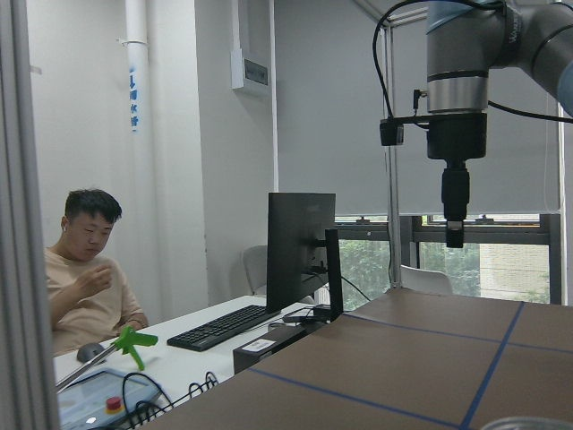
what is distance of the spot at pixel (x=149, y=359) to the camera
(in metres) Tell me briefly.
Close to 1.14 m.
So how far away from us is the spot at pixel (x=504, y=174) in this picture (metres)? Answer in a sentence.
That's 2.35 m.
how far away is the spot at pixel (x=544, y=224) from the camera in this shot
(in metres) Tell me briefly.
Approximately 2.48 m.
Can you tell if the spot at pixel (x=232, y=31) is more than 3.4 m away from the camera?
No.
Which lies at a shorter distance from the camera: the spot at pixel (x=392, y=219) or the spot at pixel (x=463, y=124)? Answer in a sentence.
The nearer one is the spot at pixel (x=463, y=124).
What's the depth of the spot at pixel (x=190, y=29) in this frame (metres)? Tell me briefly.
Looks like 2.39 m.
